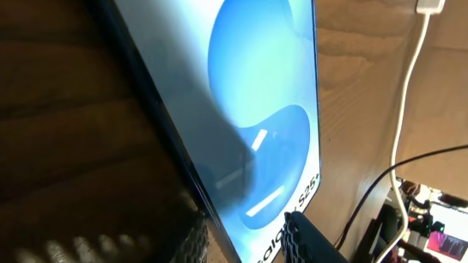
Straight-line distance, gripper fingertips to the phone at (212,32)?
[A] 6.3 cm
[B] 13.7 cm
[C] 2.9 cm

[A] 6.3 cm

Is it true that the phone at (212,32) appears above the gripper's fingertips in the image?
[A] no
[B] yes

[B] yes

